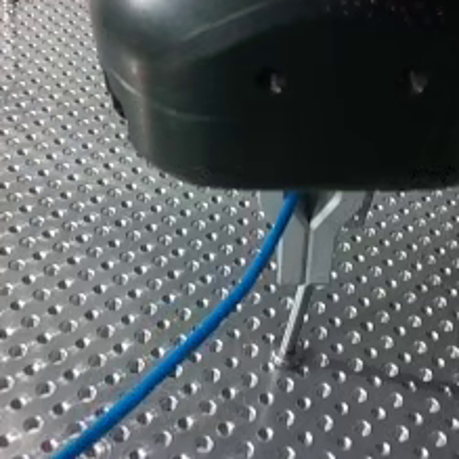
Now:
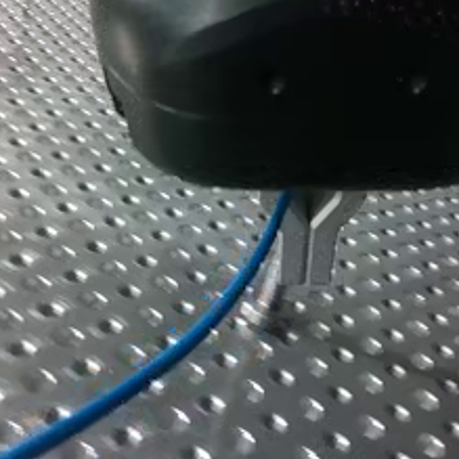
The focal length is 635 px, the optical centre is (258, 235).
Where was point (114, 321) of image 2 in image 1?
[190, 383]
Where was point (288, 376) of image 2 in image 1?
[305, 400]
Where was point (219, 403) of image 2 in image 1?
[266, 429]
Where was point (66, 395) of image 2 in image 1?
[177, 443]
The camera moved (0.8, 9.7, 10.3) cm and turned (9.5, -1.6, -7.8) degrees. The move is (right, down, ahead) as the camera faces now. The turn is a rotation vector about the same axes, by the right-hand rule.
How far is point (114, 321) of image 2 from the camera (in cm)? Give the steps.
Match in image 1: (190, 383)
Lens distortion: small
With the camera's turn undone = (190, 383) rotated by (-9.5, 1.6, 7.8) degrees = (177, 488)
Parallax in y = 488 - 321 = 167 px
Pixels from centre = 488 - 235 = 253 px
Depth = (focal length * move down - pixels from centre * move ahead) / parallax = (635 * 9.7 - 253 * 10.3) / 167 = (6159.5 - 2605.9) / 167 = 3553.6 / 167 = 21.3 cm
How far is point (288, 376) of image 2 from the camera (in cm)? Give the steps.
Match in image 1: (305, 400)
Lens distortion: small
With the camera's turn undone = (305, 400) rotated by (-9.5, 1.6, 7.8) degrees = (294, 525)
Parallax in y = 525 - 376 = 149 px
Pixels from centre = 525 - 235 = 290 px
Depth = (focal length * move down - pixels from centre * move ahead) / parallax = (635 * 9.7 - 290 * 10.3) / 149 = (6159.5 - 2987) / 149 = 3172.5 / 149 = 21.3 cm
